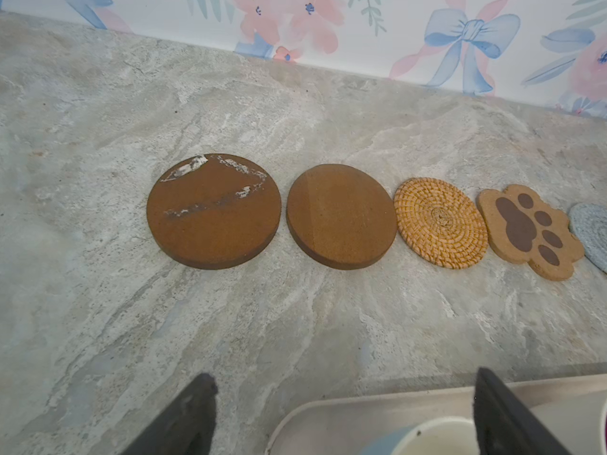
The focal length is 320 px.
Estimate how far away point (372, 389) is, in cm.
23.5
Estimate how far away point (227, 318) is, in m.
0.238
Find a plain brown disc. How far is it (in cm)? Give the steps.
Pixel: (215, 197)
Edge pixels: (147, 203), (279, 219)
Size in pixels = √((279 - 147)² + (219 - 203)²) = 133 px
Real size ≈ 10.7 cm
Distance = focal length × real size / size in pixels = 320 × 10.7 / 133 = 25.7 cm
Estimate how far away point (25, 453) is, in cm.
17.4
